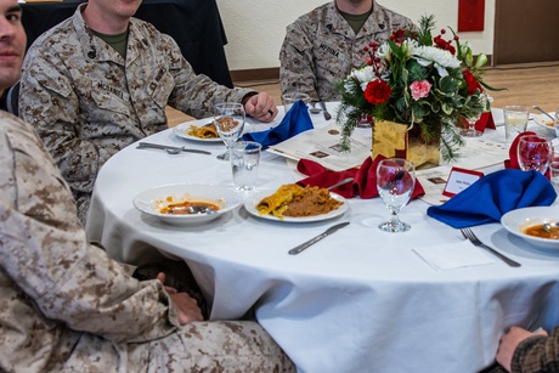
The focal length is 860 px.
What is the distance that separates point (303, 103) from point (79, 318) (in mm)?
1252

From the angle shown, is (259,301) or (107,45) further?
(107,45)

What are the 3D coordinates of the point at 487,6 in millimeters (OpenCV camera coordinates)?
(1837, -1592, 7414)

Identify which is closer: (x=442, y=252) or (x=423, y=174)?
(x=442, y=252)

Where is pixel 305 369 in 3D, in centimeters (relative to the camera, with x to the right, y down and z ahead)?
(5, 36, 172)

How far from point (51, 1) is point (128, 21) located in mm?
3192

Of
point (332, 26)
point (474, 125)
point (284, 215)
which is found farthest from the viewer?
point (332, 26)

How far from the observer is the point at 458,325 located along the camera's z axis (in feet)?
5.25

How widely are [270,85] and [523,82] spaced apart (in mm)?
2087

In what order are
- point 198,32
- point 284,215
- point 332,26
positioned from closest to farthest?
point 284,215
point 332,26
point 198,32

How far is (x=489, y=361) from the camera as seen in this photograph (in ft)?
5.35

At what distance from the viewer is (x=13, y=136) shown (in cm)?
154

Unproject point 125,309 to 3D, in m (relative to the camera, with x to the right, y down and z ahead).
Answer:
(-0.27, 0.22, 1.61)

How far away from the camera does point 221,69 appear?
240 inches

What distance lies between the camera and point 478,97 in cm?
219

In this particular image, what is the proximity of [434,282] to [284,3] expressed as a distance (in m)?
5.54

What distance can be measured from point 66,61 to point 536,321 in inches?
69.1

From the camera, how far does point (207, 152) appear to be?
247cm

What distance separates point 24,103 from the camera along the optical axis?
275 centimetres

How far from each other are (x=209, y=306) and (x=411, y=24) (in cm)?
179

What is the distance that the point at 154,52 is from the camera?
117 inches

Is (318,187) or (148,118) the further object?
(148,118)

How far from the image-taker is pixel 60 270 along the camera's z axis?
5.02 ft
